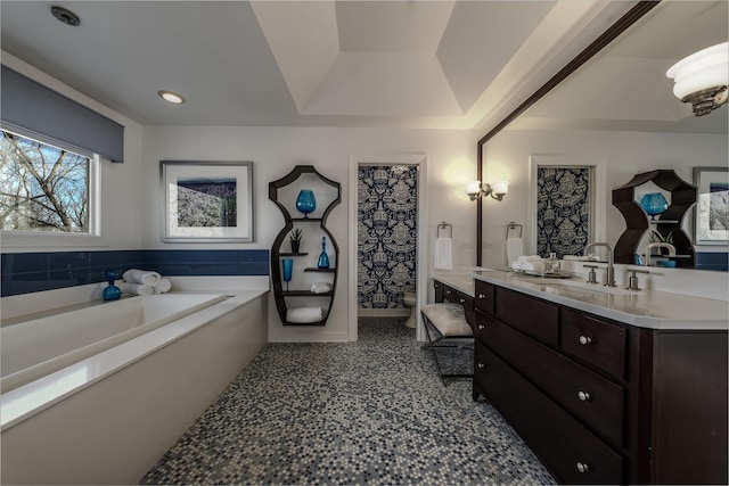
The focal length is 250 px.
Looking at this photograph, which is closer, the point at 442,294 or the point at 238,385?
the point at 238,385

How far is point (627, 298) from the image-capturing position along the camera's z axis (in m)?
0.96

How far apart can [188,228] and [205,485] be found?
2.18 meters

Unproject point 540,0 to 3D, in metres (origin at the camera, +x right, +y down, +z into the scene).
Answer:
(0.97, -1.34, 1.38)

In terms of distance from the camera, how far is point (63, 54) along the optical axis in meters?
1.53

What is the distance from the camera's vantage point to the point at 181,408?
52.2 inches

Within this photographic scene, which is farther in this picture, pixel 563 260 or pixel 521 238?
pixel 521 238

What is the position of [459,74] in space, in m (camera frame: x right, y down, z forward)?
(0.77, -1.36, 2.02)

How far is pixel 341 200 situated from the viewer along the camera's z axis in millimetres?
2582

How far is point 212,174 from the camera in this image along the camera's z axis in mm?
2523

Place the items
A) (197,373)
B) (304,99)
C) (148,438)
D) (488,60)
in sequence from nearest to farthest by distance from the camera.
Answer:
(148,438) → (197,373) → (488,60) → (304,99)

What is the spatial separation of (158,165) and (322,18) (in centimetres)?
211

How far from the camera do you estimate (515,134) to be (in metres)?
2.00

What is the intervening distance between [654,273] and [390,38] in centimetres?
221

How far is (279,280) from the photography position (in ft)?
8.34

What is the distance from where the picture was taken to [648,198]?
113 centimetres

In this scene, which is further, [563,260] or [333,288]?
[333,288]

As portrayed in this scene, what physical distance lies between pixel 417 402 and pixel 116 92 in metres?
3.17

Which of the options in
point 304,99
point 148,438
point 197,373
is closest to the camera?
point 148,438

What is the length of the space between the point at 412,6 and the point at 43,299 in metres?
3.20

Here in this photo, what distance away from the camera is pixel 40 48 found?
1475 millimetres

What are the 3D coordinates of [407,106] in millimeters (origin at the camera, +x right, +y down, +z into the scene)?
(390, -1249, 2289)

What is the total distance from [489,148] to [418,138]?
2.27 feet
